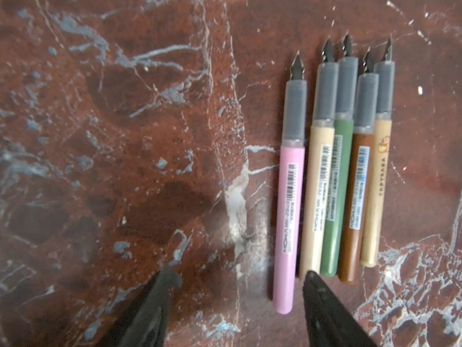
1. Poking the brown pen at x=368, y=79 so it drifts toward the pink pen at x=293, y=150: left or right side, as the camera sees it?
Right.
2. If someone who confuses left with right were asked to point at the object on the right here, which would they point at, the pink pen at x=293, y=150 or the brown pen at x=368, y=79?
The pink pen.
